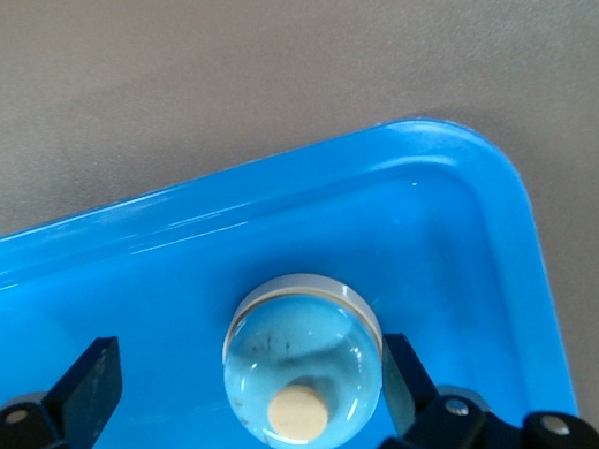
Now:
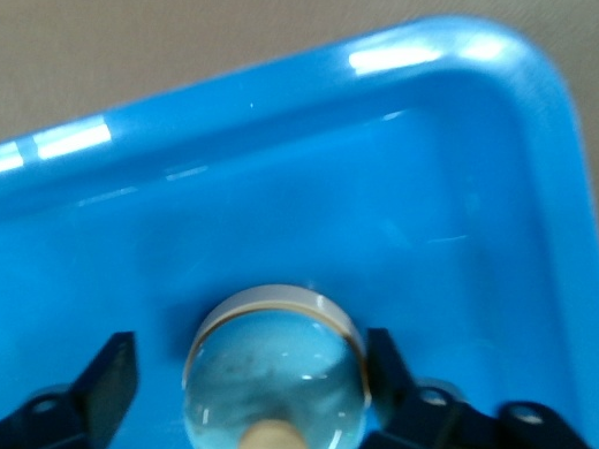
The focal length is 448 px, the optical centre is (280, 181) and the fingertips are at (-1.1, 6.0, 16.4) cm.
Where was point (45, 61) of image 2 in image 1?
[92, 143]
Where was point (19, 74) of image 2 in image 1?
[70, 154]
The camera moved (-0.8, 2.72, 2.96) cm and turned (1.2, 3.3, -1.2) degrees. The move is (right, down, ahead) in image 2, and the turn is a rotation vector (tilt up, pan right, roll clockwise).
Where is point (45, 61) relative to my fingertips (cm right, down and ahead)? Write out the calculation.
In image 1: (92, 143)
Lens distortion: small
With the camera's turn undone = (92, 143) rotated by (-1.2, -3.3, 1.2) degrees = (62, 147)
Shift in y = 147 - 61 = 86 px
Pixels from centre = 147 - 181 = -34 px
Depth = (focal length · move down - pixels from centre · move ahead) / shift = (448 · 2.72 - (-34) · 2.96) / 86 = (1218.56 - (-100.64)) / 86 = 1319.2 / 86 = 15.3 cm
Right of the camera = (x - centre x) · depth / focal length = (45 - 280) · 15.3 / 448 = -8.0 cm
Down from the camera = (y - centre y) · depth / focal length = (61 - 181) · 15.3 / 448 = -4.1 cm
Offset = (right, down, depth) - fingertips = (-8.0, -4.1, 15.3) - (-1.1, 6.0, 16.4) = (-6.9, -10.1, -1.1) cm
Is that point where the fingertips would close? no
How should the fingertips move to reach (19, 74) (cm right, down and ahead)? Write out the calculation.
In image 1: (70, 154)
Lens distortion: small
With the camera's turn undone = (70, 154) rotated by (-1.2, -3.3, 1.2) degrees = (38, 158)
Shift in y = 158 - 74 = 84 px
Pixels from centre = 158 - 181 = -23 px
Depth = (focal length · move down - pixels from centre · move ahead) / shift = (448 · 2.72 - (-23) · 2.96) / 84 = (1218.56 - (-68.08)) / 84 = 1286.64 / 84 = 15.3 cm
Right of the camera = (x - centre x) · depth / focal length = (19 - 280) · 15.3 / 448 = -8.9 cm
Down from the camera = (y - centre y) · depth / focal length = (74 - 181) · 15.3 / 448 = -3.7 cm
Offset = (right, down, depth) - fingertips = (-8.9, -3.7, 15.3) - (-1.1, 6.0, 16.4) = (-7.8, -9.7, -1.1) cm
Is that point where the fingertips would close? no
